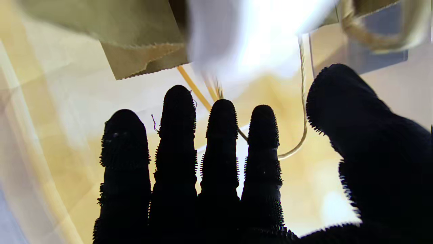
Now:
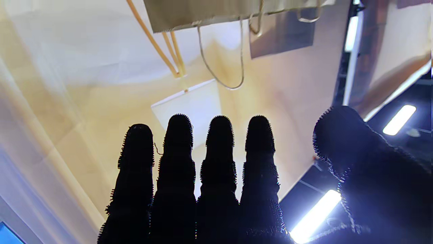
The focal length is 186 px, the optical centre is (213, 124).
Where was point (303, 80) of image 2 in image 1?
[399, 108]
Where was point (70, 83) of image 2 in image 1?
[93, 137]
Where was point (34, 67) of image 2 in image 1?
[59, 122]
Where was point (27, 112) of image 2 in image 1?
[45, 173]
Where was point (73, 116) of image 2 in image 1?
[93, 175]
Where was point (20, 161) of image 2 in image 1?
[33, 230]
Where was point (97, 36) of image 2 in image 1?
[127, 83]
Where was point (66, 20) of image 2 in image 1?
[96, 70]
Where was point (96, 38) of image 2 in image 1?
[125, 85]
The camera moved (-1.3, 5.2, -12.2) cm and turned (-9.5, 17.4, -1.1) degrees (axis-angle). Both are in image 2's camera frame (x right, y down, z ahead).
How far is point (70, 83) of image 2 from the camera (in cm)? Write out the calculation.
Same point in image 1: (93, 137)
Lens distortion: small
With the camera's turn undone = (93, 137) rotated by (9.5, -17.4, 1.1) degrees = (-11, 101)
Parallax in x = -11 - 70 = -81 px
Pixels from centre = -11 - 213 = -224 px
Depth = (focal length × move right - pixels from centre × move ahead) / parallax = (186 × (-1.3) - (-224) × (-12.2)) / (-81) = (-241.8 - 2732.8) / (-81) = -2974.6 / (-81) = 36.7 cm
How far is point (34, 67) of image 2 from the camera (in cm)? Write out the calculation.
Same point in image 1: (59, 122)
Lens distortion: small
With the camera's turn undone = (59, 122) rotated by (9.5, -17.4, 1.1) degrees = (-79, 78)
Parallax in x = -79 - 34 = -113 px
Pixels from centre = -79 - 213 = -292 px
Depth = (focal length × move right - pixels from centre × move ahead) / parallax = (186 × (-1.3) - (-292) × (-12.2)) / (-113) = (-241.8 - 3562.4) / (-113) = -3804.2 / (-113) = 33.7 cm
